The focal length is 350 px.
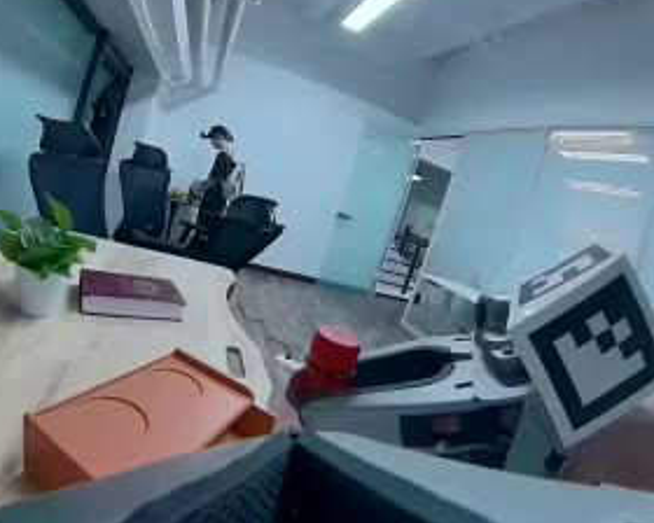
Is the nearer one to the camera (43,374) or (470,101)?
(43,374)

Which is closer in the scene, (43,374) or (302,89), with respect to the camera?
(43,374)

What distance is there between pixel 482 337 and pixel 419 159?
16.671ft

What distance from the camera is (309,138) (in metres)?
4.326

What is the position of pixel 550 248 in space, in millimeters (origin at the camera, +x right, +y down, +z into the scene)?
(1878, -109, 2766)

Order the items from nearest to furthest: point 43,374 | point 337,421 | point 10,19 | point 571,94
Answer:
1. point 337,421
2. point 43,374
3. point 10,19
4. point 571,94

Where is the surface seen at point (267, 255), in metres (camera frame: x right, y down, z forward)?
(-0.766, -0.077, 4.508)

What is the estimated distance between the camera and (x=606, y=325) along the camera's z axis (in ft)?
0.445

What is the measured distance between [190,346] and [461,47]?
5.037m

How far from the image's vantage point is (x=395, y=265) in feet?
16.695

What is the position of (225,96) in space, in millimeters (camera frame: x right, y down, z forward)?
(-1171, -1964, 3847)

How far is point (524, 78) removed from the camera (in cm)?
318.1

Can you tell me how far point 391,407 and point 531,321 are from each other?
0.263ft

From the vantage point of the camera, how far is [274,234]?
1.859 metres

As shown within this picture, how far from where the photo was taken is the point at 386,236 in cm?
498.6

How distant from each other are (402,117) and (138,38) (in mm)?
3634

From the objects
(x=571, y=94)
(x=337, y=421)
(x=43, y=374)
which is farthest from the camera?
(x=571, y=94)

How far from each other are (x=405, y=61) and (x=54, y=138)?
4553mm

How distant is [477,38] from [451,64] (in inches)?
32.89

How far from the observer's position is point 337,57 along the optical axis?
4168mm

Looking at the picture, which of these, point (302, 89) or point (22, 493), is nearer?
point (22, 493)

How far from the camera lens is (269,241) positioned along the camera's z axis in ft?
6.164

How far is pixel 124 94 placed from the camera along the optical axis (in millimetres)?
2689
